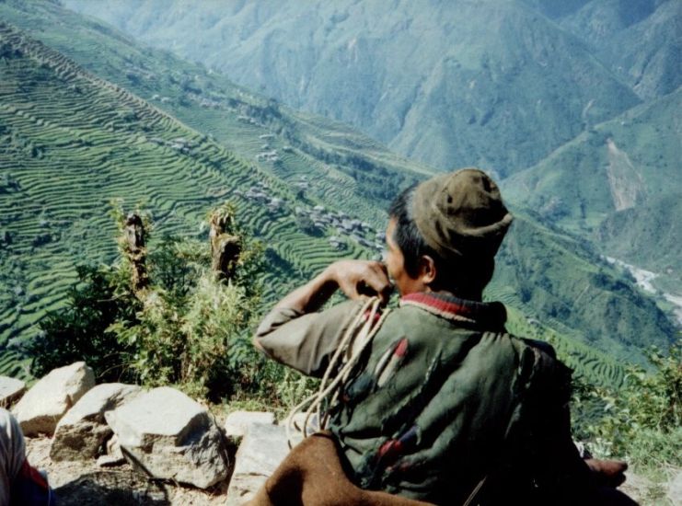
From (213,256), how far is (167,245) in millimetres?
2303

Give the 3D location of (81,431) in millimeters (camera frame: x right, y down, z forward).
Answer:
(-1773, 1223, 3334)

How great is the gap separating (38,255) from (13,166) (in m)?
14.6

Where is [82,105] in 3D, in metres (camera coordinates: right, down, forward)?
(-35.04, -20.02, 66.12)

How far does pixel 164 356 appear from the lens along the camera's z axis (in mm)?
4488

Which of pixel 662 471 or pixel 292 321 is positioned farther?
pixel 662 471

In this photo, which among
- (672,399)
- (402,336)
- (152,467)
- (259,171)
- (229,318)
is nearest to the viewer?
(402,336)

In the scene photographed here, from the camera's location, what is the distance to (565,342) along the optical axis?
193 ft

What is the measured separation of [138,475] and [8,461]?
1.34 metres

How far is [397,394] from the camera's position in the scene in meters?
1.35

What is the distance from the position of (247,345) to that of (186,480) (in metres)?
2.58

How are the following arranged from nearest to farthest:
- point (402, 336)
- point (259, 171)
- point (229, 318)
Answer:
point (402, 336), point (229, 318), point (259, 171)

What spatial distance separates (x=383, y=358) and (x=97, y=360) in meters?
5.72

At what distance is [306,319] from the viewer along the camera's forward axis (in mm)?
1448

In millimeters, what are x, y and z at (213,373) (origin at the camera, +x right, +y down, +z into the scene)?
(-1185, 1112, 4520)

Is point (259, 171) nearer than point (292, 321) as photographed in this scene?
No

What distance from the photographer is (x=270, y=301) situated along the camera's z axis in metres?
36.5

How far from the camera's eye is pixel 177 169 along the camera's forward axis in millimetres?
61094

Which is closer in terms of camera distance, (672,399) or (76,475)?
(76,475)

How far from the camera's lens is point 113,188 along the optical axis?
5322cm

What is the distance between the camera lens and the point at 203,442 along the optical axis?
314 cm

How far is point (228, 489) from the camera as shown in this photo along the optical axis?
3023 millimetres

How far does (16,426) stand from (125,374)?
3.66m
